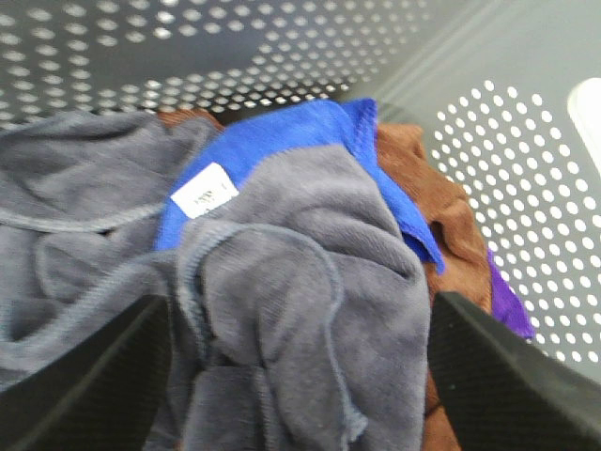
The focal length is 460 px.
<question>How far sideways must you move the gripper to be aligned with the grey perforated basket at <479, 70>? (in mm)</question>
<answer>106mm right</answer>
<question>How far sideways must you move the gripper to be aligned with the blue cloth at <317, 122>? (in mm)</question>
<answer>12mm right</answer>
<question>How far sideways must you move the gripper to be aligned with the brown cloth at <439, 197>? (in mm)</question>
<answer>78mm right</answer>
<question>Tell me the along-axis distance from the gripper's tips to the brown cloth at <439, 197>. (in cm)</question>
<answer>13.4cm</answer>
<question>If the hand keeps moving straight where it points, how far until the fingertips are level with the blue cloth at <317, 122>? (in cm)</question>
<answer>13.8cm</answer>
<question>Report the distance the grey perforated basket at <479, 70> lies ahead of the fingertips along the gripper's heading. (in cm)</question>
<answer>17.4cm</answer>
